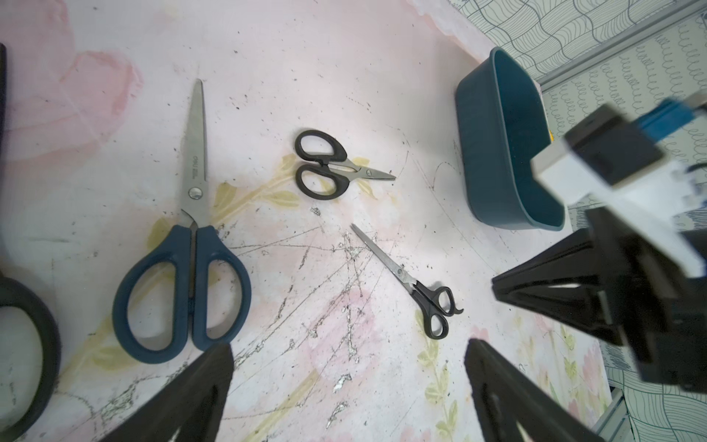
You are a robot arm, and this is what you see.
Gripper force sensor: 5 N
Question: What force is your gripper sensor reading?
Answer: My gripper force sensor reads 5 N.

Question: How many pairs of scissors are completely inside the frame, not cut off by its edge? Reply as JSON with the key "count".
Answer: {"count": 3}

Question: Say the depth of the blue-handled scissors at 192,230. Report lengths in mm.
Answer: 155

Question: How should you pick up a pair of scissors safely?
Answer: By the handles, blades closed.

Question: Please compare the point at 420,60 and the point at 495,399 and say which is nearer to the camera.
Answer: point at 495,399

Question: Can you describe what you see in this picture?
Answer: Scissors of different sizes lie on a worn, floral-patterned surface near a dark blue container, with parts of a gripper visible at the edges.

